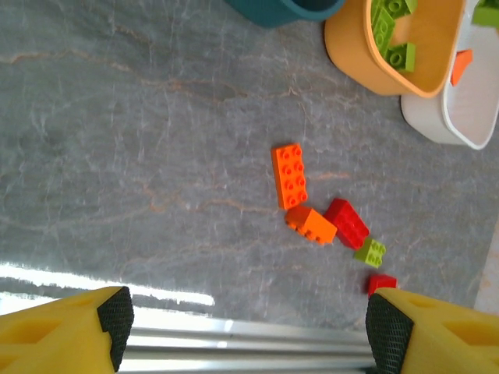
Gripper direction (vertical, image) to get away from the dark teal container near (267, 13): down.
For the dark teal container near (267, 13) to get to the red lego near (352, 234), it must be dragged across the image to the right.
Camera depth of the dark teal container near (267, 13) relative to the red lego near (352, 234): closer.
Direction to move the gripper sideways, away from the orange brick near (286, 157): left.
